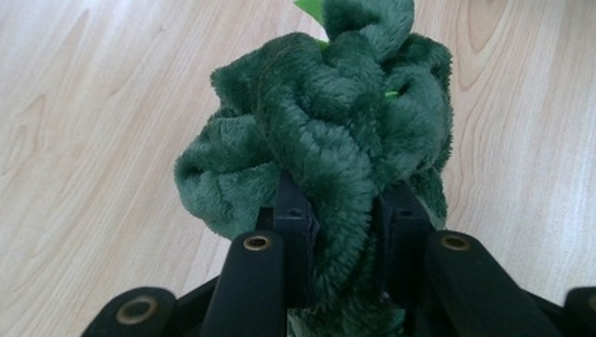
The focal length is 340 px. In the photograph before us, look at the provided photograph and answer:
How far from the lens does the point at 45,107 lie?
23.7 cm

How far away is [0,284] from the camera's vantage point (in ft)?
0.70

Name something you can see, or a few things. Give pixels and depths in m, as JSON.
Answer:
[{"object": "green fur", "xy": [337, 140], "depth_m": 0.082}]

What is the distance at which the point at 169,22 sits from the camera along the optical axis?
0.24 metres

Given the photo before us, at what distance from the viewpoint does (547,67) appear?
0.21m

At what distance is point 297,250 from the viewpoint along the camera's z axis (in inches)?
3.05

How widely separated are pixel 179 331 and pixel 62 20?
281mm

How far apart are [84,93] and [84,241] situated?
0.335ft

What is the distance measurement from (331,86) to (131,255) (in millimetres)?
186

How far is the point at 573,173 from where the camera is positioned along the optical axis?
0.19m

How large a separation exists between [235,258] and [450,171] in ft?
0.56

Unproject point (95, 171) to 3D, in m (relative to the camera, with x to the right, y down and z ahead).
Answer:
(-0.134, 0.002, 0.223)

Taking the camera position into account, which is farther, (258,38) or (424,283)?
(258,38)

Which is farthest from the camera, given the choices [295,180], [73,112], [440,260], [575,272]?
[73,112]

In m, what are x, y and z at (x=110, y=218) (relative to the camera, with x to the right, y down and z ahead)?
(-0.120, 0.032, 0.215)

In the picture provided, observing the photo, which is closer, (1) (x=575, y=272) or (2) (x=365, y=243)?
(2) (x=365, y=243)

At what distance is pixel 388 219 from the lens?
0.08 metres

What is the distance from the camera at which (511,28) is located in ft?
0.71
